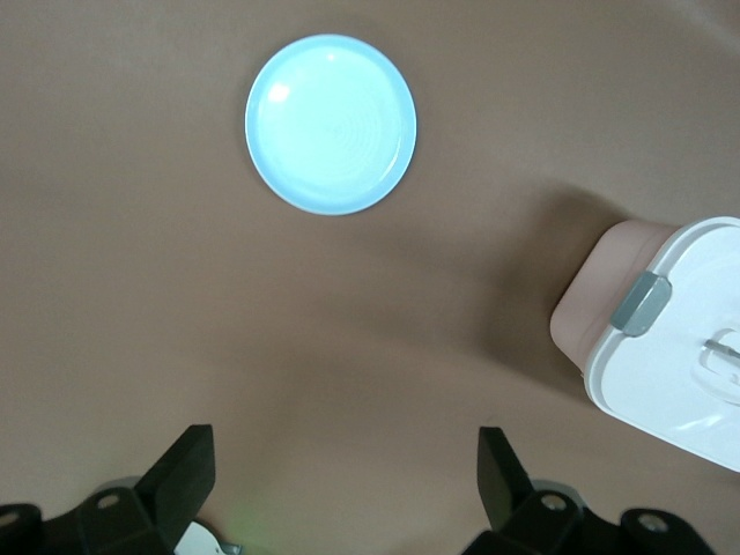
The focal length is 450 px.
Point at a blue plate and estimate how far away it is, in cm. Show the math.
Position in the image: (330, 118)
Edge pixels: (330, 35), (330, 214)
Apparent span = 214 - 35 = 179 px
Actual span ≈ 18.7 cm
Depth = focal length × actual span / apparent span = 450 × 18.7 / 179 = 47.0 cm
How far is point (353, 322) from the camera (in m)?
0.58
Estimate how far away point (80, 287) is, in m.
0.52
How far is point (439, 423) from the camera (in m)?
0.64
